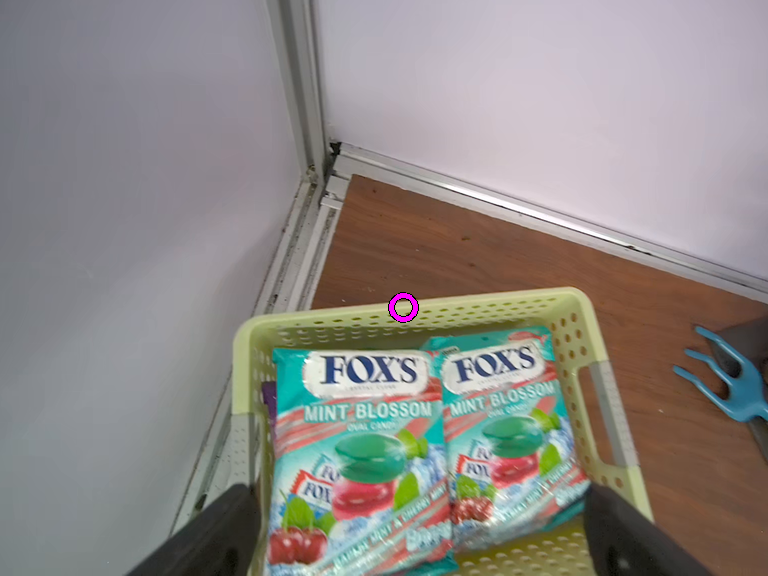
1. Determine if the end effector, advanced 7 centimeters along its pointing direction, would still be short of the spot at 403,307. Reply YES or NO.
YES.
